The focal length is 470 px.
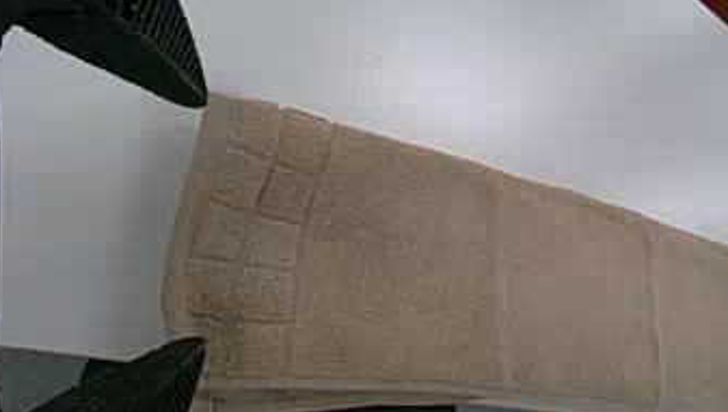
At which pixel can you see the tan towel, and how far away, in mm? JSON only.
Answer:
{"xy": [409, 266], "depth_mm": 297}

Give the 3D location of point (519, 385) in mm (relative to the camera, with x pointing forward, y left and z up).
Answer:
(315, -108, -125)

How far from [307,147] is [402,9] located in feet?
0.517

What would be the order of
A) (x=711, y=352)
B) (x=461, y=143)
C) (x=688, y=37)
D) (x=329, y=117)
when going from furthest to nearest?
(x=688, y=37) → (x=711, y=352) → (x=461, y=143) → (x=329, y=117)

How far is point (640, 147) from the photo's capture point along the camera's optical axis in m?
0.483

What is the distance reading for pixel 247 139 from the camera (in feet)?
0.839

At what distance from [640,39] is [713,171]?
18.9cm

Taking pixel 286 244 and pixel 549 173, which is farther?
pixel 549 173

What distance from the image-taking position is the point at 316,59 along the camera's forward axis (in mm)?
311

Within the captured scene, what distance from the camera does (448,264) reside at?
313 millimetres

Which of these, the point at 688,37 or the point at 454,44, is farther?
the point at 688,37

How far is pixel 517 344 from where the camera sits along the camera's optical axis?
0.323 metres

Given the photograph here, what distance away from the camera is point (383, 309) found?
0.281m

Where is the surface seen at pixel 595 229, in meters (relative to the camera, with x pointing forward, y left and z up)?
(0.394, -0.201, -0.021)

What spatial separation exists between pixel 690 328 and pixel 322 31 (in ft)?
1.421

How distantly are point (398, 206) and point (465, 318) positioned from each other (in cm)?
8.8

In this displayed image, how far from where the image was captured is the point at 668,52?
57.3cm

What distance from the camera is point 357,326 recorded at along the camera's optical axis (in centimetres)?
26.9
